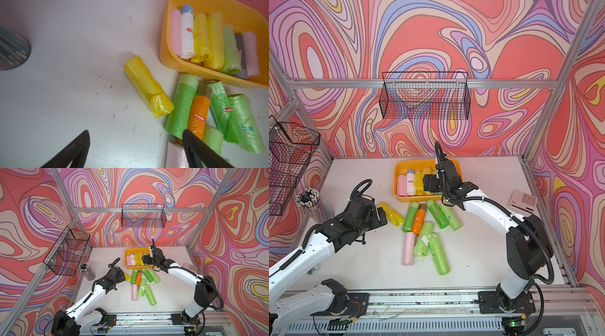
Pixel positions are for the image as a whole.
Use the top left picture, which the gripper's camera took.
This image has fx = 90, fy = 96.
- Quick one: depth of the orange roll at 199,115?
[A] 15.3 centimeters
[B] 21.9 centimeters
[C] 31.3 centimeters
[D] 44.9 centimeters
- B
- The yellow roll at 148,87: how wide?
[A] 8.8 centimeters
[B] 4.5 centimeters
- B
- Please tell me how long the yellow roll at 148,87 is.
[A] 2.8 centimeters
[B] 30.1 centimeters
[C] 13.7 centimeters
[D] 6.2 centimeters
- C
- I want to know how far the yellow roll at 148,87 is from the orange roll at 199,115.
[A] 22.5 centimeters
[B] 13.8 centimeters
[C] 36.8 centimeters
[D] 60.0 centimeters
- B
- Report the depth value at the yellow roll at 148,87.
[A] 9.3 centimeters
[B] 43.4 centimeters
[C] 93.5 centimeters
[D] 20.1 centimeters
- D
